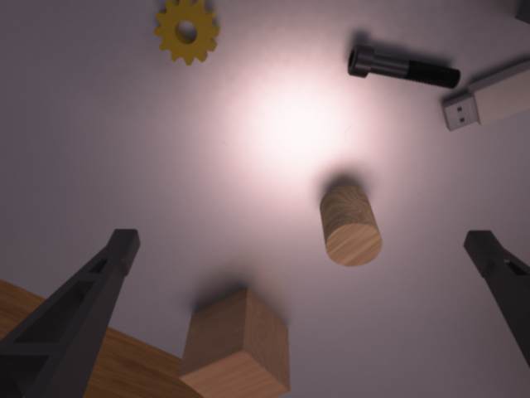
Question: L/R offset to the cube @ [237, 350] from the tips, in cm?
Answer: Something like 2.6 centimeters to the left.

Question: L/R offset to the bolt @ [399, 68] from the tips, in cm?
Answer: Something like 3.9 centimeters to the right.

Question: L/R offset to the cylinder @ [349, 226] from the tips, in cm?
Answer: Something like 2.4 centimeters to the right.

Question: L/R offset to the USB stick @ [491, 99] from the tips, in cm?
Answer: Something like 7.9 centimeters to the right.

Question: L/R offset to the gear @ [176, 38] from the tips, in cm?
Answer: Something like 4.7 centimeters to the left.

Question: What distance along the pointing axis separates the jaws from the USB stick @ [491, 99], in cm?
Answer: 5.8 centimeters from the fingertips.

